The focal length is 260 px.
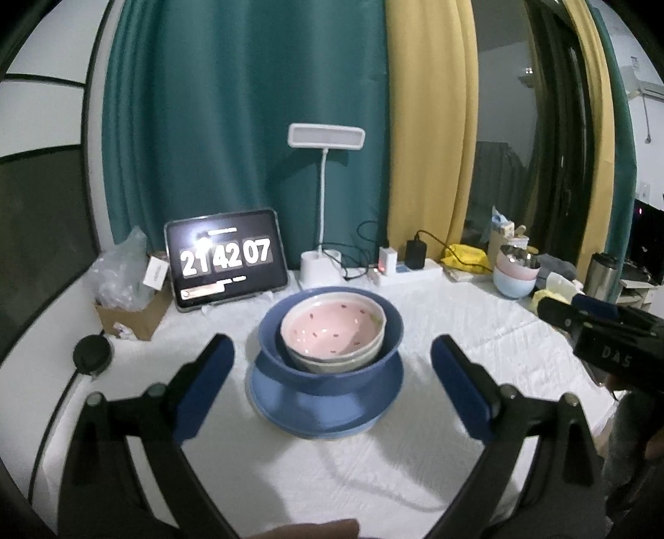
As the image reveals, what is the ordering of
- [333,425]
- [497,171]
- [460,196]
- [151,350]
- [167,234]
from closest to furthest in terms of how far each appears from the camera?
1. [333,425]
2. [151,350]
3. [167,234]
4. [460,196]
5. [497,171]

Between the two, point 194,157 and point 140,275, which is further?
point 194,157

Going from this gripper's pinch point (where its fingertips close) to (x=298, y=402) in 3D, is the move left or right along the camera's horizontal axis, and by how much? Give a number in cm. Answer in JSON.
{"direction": "left", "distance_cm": 4.0}

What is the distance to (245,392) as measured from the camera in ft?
0.989

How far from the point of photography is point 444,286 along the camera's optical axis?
58.4 cm

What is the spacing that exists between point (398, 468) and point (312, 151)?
55.5 cm

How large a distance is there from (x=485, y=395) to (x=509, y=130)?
5.024 ft

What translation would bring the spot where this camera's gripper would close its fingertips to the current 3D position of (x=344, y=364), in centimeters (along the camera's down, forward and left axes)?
(6.2, 11.2, -1.5)

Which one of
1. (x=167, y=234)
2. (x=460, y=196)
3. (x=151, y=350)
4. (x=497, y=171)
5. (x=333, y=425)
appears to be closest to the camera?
(x=333, y=425)

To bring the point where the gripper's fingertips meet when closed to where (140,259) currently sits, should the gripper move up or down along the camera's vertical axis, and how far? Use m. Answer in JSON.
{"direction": "up", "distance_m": 0.049}

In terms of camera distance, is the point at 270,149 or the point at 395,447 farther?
the point at 270,149

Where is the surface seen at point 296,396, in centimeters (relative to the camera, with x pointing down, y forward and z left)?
(16.3, 29.4, 4.3)

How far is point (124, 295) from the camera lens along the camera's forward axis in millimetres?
318

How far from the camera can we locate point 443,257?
683 millimetres

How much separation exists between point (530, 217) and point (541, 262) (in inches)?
32.61

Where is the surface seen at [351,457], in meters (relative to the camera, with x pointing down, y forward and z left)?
(0.208, 0.222, -0.024)

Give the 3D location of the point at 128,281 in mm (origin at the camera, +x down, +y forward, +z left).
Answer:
(23, 329, 337)

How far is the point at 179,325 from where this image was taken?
0.412 meters

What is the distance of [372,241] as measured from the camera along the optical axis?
0.650 metres

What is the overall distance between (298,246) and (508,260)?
1.643 feet

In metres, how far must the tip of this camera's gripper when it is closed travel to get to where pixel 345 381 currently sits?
0.127

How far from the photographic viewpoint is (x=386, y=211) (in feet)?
2.092

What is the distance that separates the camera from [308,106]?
0.462 m

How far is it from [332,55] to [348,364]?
1.928 ft

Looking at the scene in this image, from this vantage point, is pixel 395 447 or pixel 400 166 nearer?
pixel 395 447

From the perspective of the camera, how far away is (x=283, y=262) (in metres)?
0.549

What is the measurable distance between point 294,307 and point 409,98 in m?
0.499
